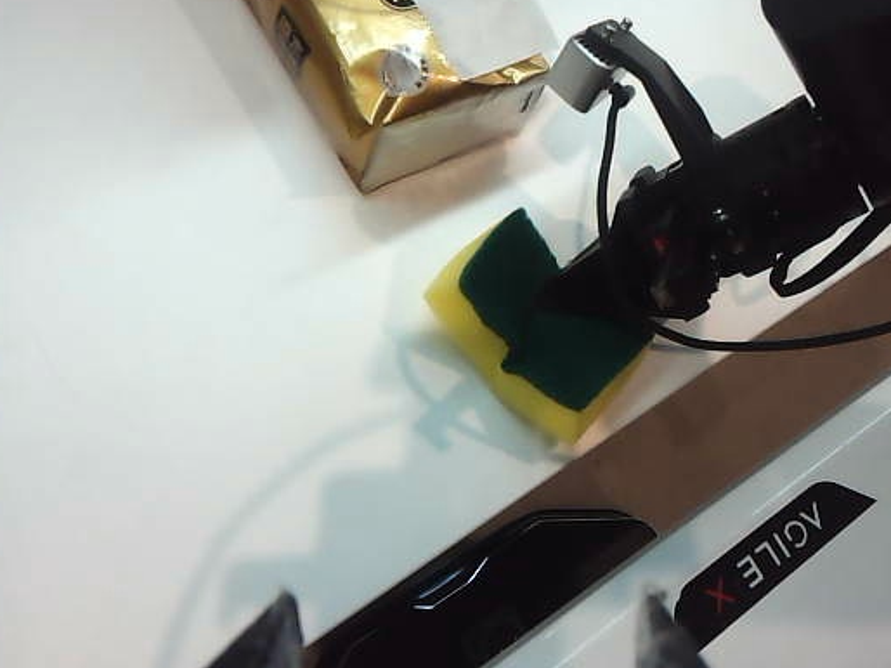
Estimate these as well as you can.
**Is the logo on the gripper's right or left side?
Options: left | right**
right

**Is the tissue pack on the gripper's right or left side?
Options: left | right**
left

**What's the distance between the gripper's fingertips and the sponge?
Options: 141mm | 273mm | 1031mm | 531mm**
273mm

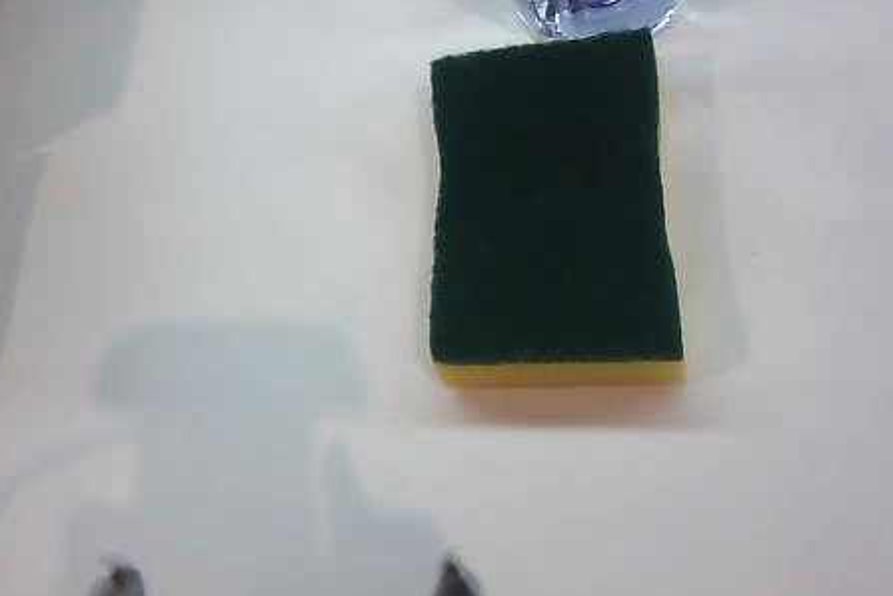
**Is the sponge @ [552, 207] on the gripper's right or left side?
Options: right | left**
right

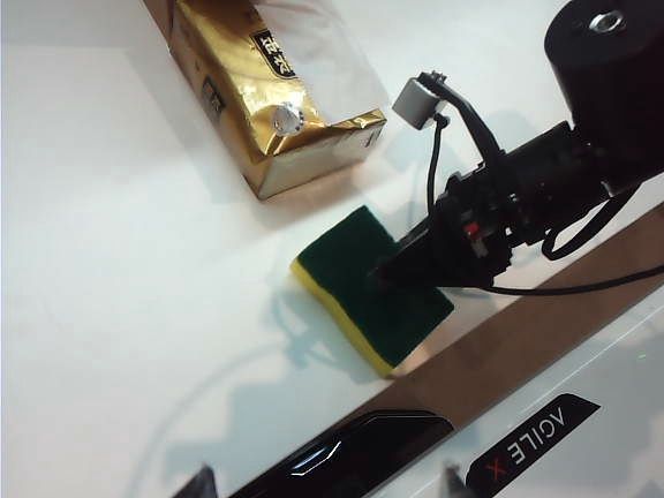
**Is the tissue pack @ [278, 104] on the gripper's right or left side?
Options: left | right**
left

